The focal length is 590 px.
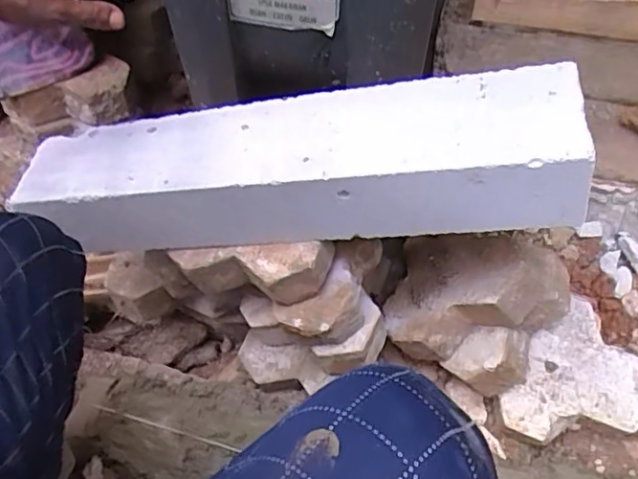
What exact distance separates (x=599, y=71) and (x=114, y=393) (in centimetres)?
90.3

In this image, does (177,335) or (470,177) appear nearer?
(470,177)

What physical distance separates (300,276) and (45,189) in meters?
0.306

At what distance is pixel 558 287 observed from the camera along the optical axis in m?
0.741

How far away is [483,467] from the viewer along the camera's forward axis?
0.301 meters

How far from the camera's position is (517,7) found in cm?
77.7

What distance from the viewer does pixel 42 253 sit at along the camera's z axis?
57.3cm

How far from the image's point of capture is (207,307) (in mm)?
867

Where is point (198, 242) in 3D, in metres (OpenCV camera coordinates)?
(-0.142, 0.004, 0.694)

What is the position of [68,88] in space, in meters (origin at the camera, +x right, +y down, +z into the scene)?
(-0.393, -0.237, 0.929)

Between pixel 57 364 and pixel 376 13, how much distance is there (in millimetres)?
565

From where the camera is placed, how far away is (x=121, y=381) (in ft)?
2.715

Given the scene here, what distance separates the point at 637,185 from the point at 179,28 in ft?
2.378

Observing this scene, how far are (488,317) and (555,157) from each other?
0.274 m

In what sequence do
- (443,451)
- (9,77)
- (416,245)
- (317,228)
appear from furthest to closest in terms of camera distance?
(9,77)
(416,245)
(317,228)
(443,451)

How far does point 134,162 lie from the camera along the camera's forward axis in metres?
0.667

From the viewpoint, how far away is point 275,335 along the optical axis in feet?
2.725

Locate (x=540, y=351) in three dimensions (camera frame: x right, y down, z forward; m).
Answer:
(0.299, 0.150, 0.790)

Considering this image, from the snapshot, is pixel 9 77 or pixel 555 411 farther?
pixel 9 77

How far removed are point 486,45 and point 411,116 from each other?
0.490m

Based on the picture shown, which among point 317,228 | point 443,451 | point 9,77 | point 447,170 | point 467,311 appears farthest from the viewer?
point 9,77

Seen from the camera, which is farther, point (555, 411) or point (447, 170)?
point (555, 411)

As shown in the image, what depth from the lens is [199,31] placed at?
84.4 cm
